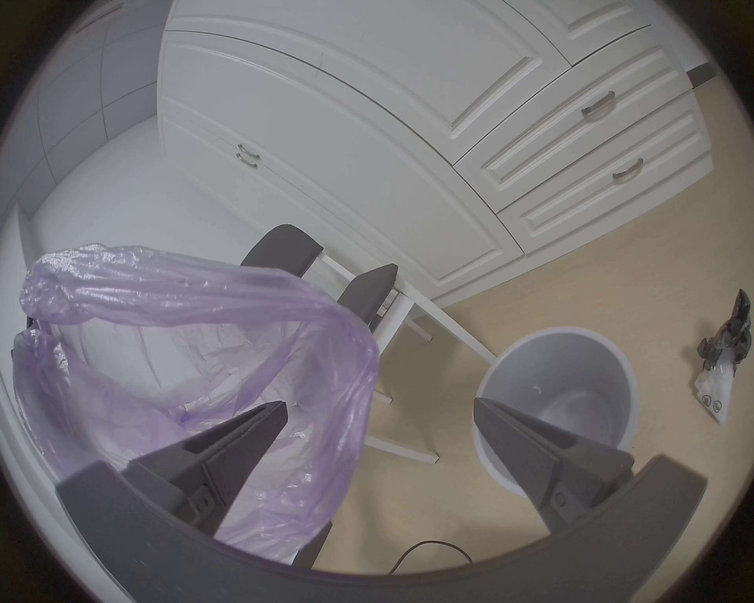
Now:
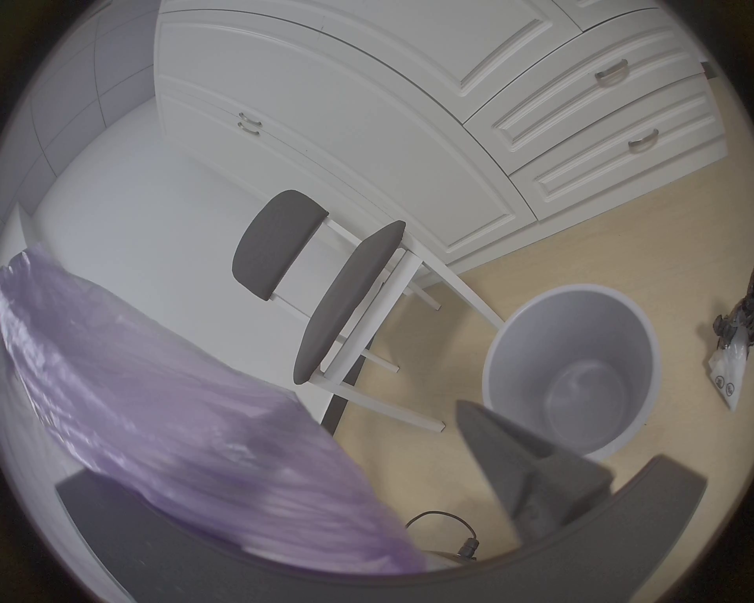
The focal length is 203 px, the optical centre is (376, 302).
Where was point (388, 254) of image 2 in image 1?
[382, 297]
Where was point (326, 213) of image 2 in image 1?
[321, 248]
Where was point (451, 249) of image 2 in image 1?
[441, 283]
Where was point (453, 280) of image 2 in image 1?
[443, 318]
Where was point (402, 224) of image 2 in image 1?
[395, 267]
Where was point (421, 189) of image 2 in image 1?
[412, 226]
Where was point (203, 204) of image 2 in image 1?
[199, 230]
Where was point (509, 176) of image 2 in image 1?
[497, 214]
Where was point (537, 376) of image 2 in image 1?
[526, 408]
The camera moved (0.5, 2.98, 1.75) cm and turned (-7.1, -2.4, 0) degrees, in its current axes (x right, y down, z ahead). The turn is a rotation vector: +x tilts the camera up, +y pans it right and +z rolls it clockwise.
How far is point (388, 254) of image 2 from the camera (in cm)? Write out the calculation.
Match in image 1: (382, 297)
Lens distortion: small
With the camera's turn undone = (382, 297) rotated by (7.1, 2.4, 0) degrees = (391, 272)
Parallax in y = 272 - 254 = 18 px
Pixels from centre = 272 - 302 = -30 px
Depth = (focal length * move down - pixels from centre * move ahead) / parallax = (203 * 2.98 - (-30) * 1.75) / 18 = (604.94 - (-52.5)) / 18 = 657.44 / 18 = 36.5 cm
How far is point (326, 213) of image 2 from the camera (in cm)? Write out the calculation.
Match in image 1: (321, 248)
Lens distortion: small
With the camera's turn undone = (321, 248) rotated by (7.1, 2.4, 0) degrees = (328, 221)
Parallax in y = 221 - 213 = 8 px, too small to triangulate
Depth ~ 67.0 cm
